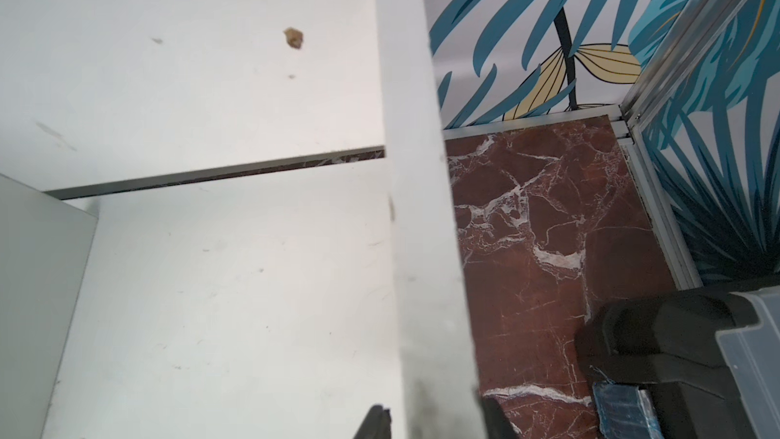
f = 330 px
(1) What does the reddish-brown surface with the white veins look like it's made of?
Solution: Marble or marble-look stone
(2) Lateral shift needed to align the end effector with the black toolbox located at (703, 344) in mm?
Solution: 181 mm to the right
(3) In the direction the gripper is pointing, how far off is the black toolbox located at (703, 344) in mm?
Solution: 101 mm
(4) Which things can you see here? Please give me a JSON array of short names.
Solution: ["white panels", "reddish-brown veined surface", "leaf-patterned wall", "metal trim", "black case with a translucent part", "dark gripper tips"]
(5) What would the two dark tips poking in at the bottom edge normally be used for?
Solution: Gripping and picking things up
